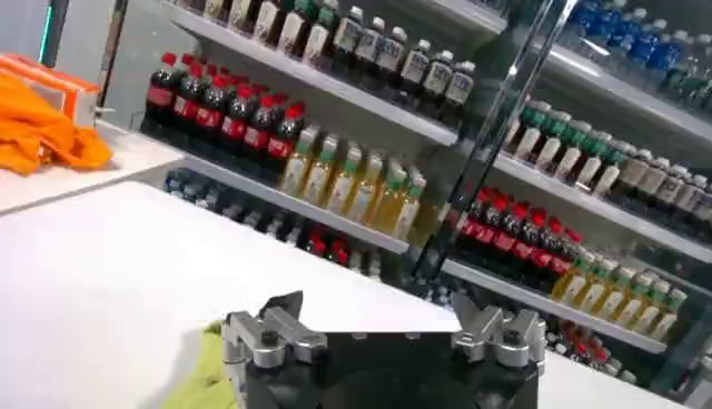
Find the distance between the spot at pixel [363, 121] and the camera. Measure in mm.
1339 millimeters

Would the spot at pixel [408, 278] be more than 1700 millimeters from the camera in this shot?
no

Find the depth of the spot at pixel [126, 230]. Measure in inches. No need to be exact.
18 inches

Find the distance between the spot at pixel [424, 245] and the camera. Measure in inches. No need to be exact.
41 inches

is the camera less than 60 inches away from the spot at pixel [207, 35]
yes

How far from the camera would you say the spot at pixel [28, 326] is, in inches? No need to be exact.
11 inches

